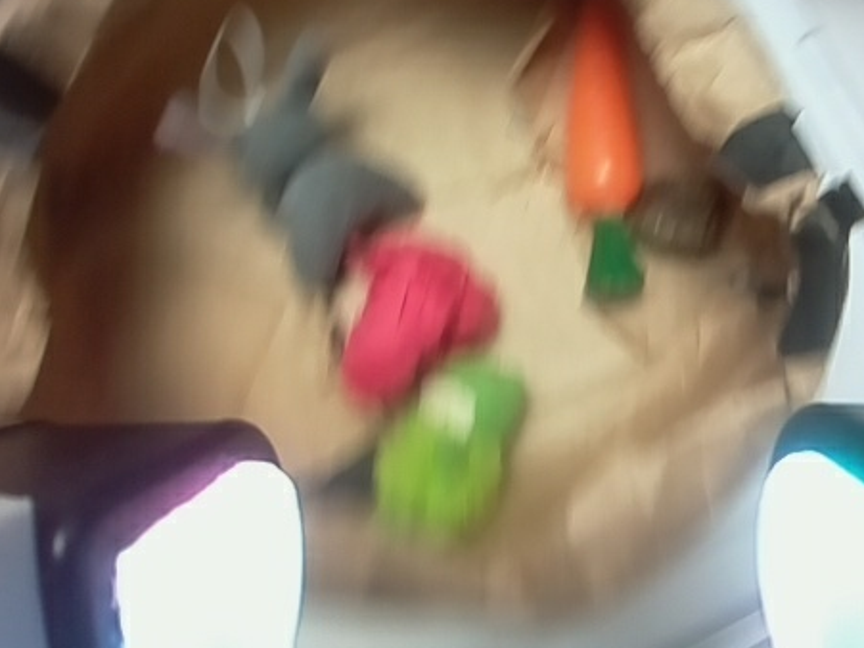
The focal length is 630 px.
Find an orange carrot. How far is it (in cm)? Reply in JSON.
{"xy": [602, 144], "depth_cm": 24.7}
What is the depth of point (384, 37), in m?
0.274
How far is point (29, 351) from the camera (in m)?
0.153
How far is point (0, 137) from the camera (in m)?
0.170
